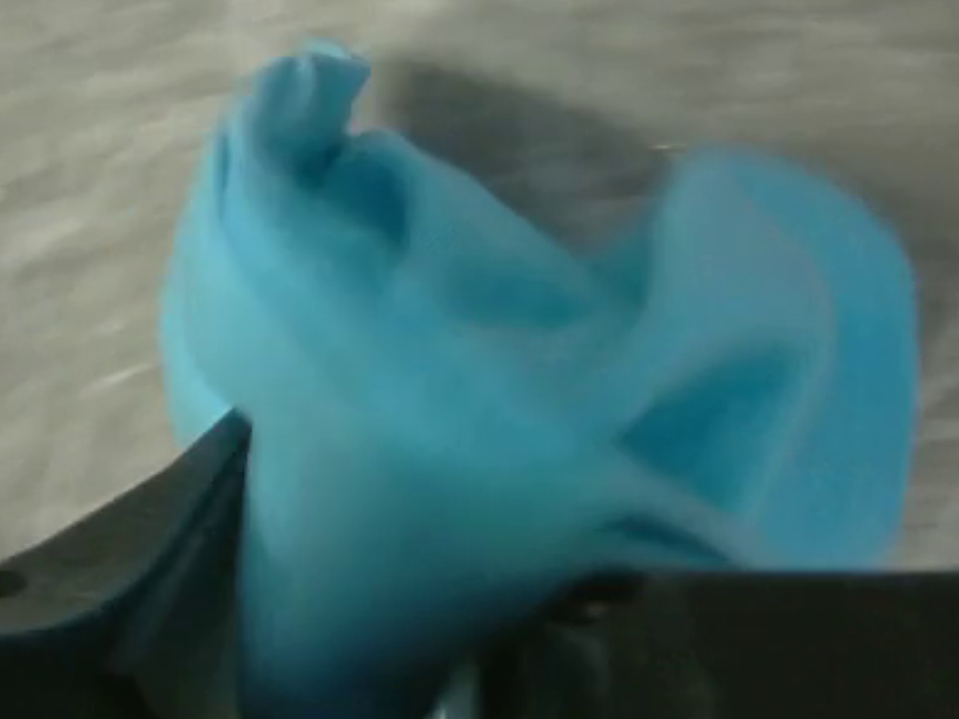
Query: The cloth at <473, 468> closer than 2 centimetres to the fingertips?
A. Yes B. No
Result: B. No
